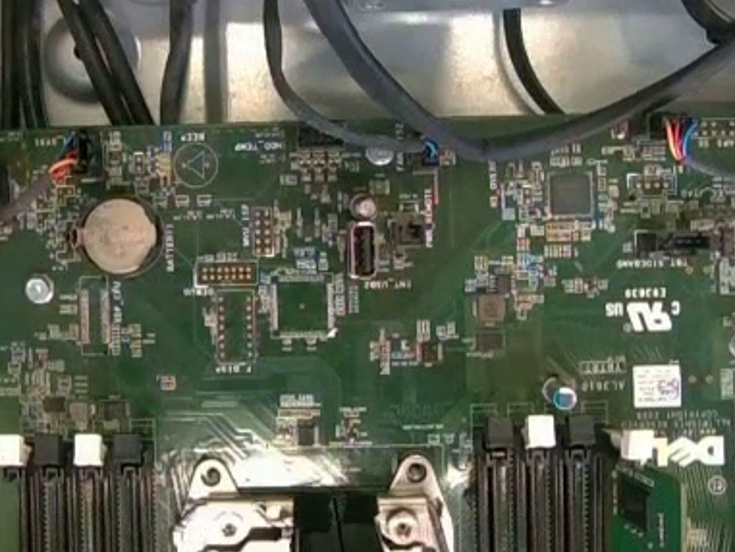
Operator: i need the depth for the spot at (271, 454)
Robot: 21.1cm
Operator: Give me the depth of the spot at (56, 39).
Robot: 21.4cm
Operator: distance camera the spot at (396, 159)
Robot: 21.0cm
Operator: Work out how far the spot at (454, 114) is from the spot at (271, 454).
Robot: 10.9cm
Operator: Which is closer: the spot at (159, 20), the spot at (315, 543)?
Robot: The spot at (315, 543)
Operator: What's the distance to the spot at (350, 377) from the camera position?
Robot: 21.2cm
